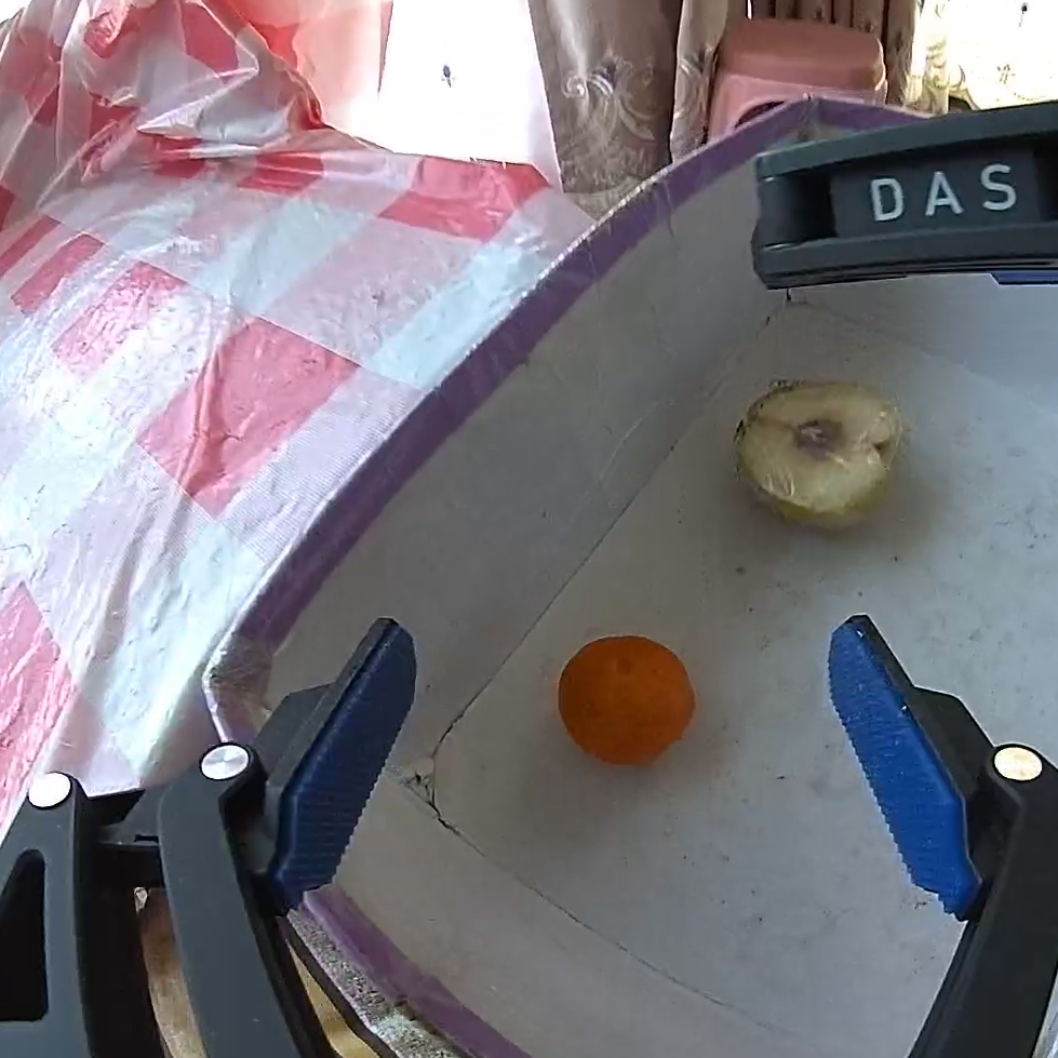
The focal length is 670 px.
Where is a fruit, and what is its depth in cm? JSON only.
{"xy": [627, 699], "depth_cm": 18.4}
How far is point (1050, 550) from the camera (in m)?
0.230
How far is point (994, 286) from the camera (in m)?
0.261
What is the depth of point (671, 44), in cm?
89.7
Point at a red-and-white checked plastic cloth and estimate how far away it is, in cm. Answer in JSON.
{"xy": [92, 324], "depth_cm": 20.1}
